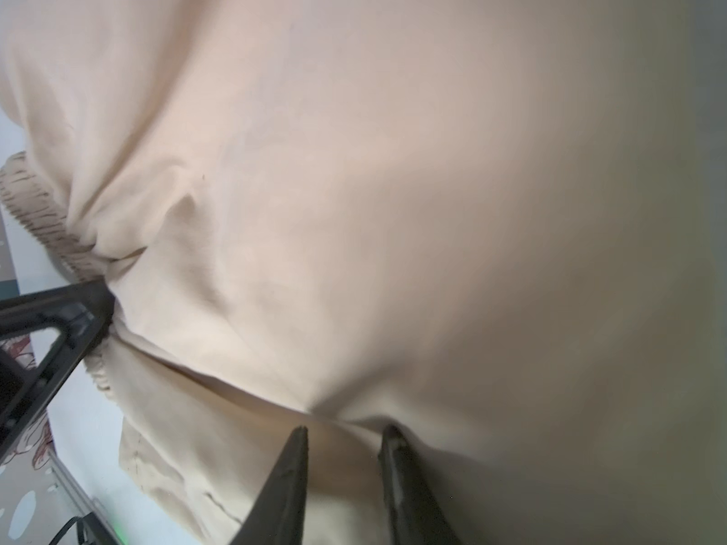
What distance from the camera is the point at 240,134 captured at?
0.093m

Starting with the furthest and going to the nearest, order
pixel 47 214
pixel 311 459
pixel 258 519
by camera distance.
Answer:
1. pixel 47 214
2. pixel 311 459
3. pixel 258 519

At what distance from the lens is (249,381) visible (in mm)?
112

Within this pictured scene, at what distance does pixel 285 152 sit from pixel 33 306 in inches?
4.68

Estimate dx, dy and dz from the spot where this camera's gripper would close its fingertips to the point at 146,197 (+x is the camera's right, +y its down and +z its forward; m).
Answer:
(-0.082, -0.078, 0.024)

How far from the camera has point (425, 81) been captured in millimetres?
67

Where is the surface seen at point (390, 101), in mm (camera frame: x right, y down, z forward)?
(6, -37, 70)

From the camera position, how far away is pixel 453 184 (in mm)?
71

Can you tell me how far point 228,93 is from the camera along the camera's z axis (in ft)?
0.308

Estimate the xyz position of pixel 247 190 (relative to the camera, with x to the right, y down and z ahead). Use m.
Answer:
(-0.036, -0.024, 0.092)

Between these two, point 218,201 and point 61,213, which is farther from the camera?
point 61,213

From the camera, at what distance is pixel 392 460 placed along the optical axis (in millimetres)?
79

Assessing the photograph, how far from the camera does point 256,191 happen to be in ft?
0.297

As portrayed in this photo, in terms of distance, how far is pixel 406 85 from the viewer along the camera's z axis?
68 mm

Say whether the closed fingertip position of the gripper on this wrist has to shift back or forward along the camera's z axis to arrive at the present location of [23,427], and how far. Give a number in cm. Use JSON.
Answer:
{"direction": "forward", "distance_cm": 1.9}

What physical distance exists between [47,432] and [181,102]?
70.5 cm

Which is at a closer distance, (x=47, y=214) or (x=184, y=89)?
(x=184, y=89)

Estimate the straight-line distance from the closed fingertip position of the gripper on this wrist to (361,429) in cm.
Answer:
0.7

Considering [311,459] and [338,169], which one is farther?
[311,459]

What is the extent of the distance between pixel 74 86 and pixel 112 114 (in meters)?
0.029

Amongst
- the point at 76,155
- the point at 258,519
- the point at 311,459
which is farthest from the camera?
the point at 76,155

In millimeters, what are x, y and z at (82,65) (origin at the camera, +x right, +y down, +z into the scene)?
(-110, -76, 112)

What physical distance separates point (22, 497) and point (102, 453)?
36.8 centimetres

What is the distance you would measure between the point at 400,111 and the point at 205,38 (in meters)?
0.072

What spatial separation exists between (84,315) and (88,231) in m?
0.051

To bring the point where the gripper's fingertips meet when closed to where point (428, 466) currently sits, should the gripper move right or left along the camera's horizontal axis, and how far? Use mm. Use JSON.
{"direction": "right", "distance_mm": 25}

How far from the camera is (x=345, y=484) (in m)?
0.095
